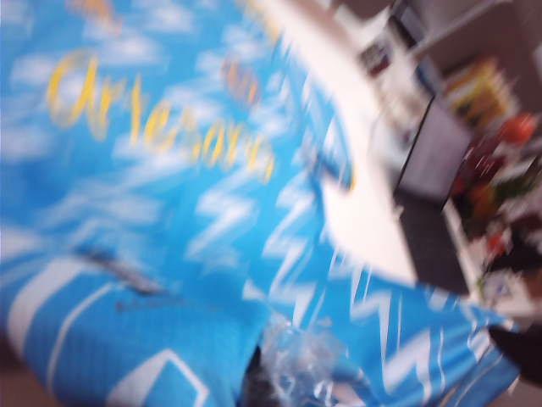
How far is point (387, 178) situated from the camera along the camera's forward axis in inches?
31.72

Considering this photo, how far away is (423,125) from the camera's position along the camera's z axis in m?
0.80

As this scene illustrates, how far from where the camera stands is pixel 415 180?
851mm

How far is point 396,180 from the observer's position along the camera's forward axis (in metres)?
0.84

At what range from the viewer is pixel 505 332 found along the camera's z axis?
0.36m

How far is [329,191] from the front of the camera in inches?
23.57

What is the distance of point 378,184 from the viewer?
759 mm

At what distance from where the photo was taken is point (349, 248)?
0.58 meters

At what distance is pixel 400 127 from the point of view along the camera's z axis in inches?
38.67
